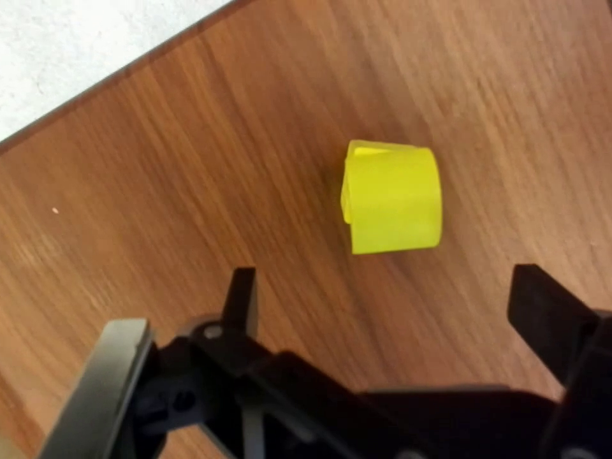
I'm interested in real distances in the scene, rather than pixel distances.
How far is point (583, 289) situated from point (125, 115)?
213 millimetres

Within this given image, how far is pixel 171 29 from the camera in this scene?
0.884 meters

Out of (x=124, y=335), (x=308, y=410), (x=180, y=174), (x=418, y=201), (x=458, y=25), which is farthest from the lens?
(x=180, y=174)

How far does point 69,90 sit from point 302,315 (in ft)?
2.960

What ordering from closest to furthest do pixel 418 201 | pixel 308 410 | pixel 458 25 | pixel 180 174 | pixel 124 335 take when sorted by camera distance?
pixel 308 410
pixel 124 335
pixel 418 201
pixel 458 25
pixel 180 174

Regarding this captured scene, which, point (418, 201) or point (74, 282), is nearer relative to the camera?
point (418, 201)

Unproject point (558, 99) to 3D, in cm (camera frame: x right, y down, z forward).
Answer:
(10.1, -5.2, 18.7)

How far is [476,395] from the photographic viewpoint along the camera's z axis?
94 mm

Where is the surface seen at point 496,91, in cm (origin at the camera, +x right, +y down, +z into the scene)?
(7.6, -5.5, 18.8)

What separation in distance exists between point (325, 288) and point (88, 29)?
0.895 metres

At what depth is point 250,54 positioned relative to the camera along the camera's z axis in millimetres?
189

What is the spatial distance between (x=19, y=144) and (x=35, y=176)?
0.015 metres

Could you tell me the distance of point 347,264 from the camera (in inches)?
8.26

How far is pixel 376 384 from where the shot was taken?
0.224 meters

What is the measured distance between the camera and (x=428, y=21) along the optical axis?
18.3 centimetres

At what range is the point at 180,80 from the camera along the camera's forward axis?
0.193m

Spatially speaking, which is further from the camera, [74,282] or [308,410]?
[74,282]

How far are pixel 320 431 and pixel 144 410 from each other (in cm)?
4.8

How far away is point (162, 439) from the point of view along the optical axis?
0.113m

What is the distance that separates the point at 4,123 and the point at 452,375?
1.037 m

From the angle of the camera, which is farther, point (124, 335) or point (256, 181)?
point (256, 181)

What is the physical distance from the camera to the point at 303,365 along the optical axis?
3.70 inches

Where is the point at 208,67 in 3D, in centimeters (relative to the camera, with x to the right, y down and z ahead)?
(-4.0, -6.6, 19.1)
